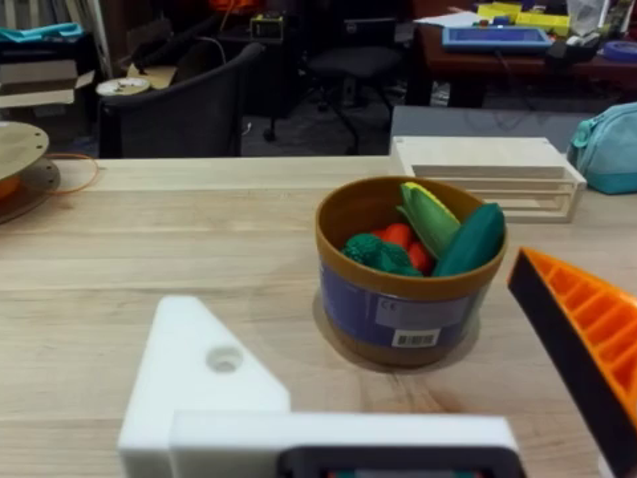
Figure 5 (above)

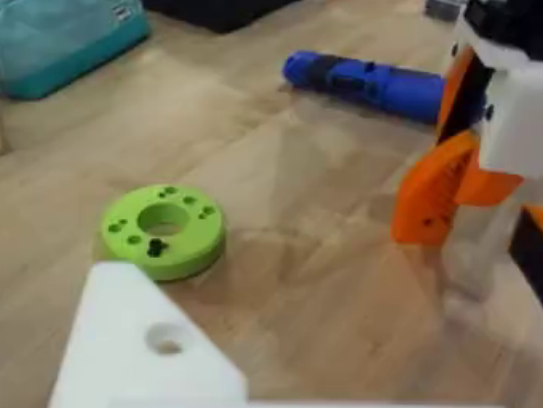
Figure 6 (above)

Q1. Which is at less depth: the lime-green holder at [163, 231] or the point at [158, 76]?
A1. lime-green holder at [163, 231]

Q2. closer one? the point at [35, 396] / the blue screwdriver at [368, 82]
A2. point at [35, 396]

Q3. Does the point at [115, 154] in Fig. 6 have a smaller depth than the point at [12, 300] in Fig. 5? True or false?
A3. False

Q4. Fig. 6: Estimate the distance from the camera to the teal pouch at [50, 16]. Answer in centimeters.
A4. 58.1

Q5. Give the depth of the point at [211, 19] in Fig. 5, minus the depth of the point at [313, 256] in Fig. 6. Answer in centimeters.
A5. 237.6

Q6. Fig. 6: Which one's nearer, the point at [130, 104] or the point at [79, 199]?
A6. point at [79, 199]

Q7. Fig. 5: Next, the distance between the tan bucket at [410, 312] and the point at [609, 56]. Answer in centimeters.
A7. 145.3

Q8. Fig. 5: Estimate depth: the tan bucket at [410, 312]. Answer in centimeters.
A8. 32.3

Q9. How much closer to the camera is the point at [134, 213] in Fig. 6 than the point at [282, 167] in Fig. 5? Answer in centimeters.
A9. 21.5

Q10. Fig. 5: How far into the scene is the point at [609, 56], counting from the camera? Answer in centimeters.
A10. 142.6

